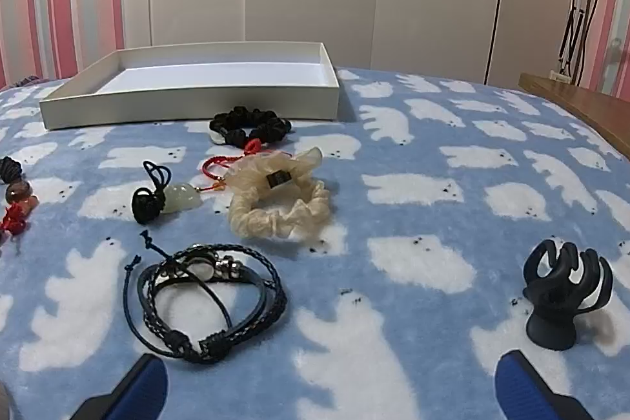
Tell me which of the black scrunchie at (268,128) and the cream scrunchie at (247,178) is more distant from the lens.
black scrunchie

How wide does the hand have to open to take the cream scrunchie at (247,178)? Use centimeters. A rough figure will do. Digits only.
6

